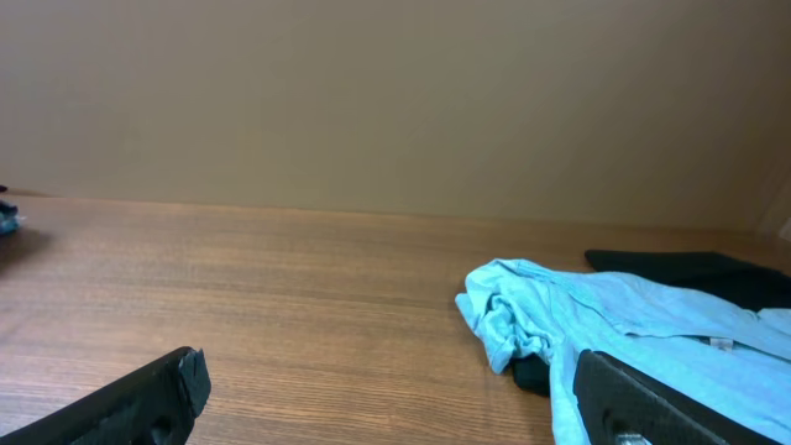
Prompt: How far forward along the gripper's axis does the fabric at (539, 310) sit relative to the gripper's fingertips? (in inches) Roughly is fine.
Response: The fabric at (539, 310) is 9 inches ahead.

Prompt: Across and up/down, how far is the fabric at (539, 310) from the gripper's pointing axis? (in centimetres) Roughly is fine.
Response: It's 14 centimetres to the right and 16 centimetres down in the gripper's frame.

